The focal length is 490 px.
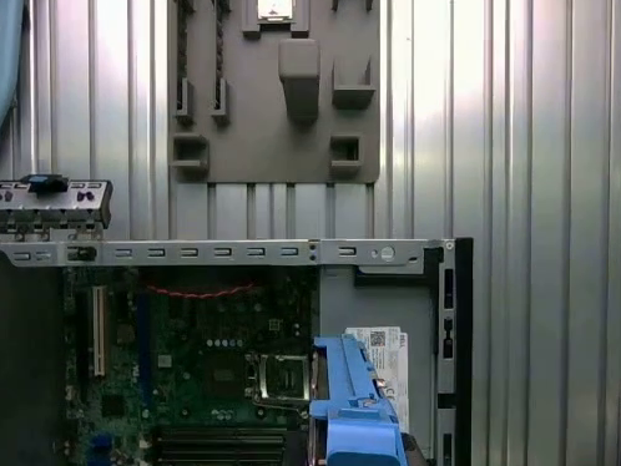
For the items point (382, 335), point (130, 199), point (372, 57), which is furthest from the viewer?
point (130, 199)

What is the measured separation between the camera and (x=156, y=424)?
0.474m

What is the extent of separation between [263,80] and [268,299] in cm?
21.6

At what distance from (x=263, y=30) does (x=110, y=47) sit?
157 millimetres

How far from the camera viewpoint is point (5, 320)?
0.370 metres

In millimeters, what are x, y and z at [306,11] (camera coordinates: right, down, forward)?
(-4, -213, 490)

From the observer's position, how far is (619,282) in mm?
493

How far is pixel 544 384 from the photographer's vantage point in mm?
490

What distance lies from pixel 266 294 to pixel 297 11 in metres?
0.275

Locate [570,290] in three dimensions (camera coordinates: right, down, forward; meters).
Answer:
(0.265, 0.059, 0.494)

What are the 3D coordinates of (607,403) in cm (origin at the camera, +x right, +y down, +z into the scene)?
(30.6, 17.5, 48.8)

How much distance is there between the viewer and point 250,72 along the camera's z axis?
0.496 metres

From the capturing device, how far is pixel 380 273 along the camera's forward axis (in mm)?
327

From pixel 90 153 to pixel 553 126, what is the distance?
469 millimetres

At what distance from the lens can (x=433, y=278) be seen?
33.0 centimetres

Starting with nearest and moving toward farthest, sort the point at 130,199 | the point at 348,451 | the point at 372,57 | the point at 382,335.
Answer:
the point at 348,451 → the point at 382,335 → the point at 372,57 → the point at 130,199

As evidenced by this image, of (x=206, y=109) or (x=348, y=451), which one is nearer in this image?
(x=348, y=451)

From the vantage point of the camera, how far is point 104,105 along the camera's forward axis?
508 mm

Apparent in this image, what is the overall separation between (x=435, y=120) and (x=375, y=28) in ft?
0.357

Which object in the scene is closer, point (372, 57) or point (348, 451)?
point (348, 451)

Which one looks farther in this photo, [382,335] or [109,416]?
[109,416]

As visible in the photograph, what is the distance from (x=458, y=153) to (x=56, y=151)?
1.334 feet

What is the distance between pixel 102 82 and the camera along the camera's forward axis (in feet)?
1.668
